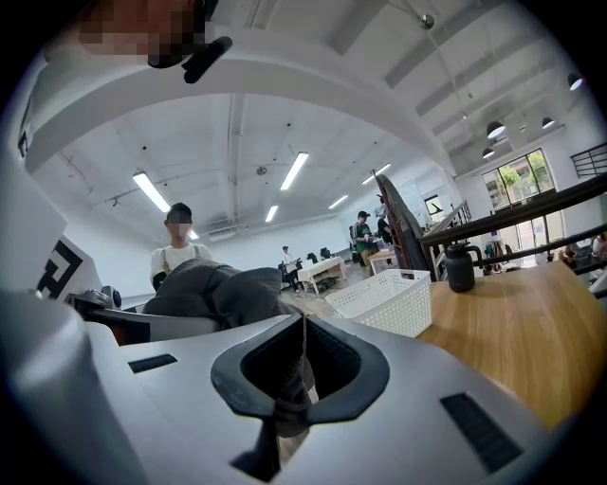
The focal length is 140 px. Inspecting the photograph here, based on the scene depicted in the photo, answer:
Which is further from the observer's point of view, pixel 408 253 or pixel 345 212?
pixel 345 212

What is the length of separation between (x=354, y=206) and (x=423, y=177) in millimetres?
2911

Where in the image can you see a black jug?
(460, 268)

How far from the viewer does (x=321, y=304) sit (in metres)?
2.967

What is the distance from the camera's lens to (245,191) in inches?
155.73

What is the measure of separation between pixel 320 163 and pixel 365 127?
161.2cm

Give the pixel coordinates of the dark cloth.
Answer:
(289,403)

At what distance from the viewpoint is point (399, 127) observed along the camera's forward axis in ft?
3.896

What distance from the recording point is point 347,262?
19.734 feet

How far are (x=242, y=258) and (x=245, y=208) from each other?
6.050 ft

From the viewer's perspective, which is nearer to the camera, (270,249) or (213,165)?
(213,165)

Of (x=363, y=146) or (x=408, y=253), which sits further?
(x=363, y=146)

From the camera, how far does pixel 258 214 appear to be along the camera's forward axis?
5.395 metres

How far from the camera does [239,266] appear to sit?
5.090 metres

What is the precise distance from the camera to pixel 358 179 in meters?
5.398

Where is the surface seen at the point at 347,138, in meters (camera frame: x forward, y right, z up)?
(3.183, 1.130, 2.777)

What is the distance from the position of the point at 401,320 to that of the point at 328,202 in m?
6.276

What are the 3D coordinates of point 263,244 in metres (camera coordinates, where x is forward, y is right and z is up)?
(5.375, -1.592, -0.029)

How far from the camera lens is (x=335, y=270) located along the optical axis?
4.414m
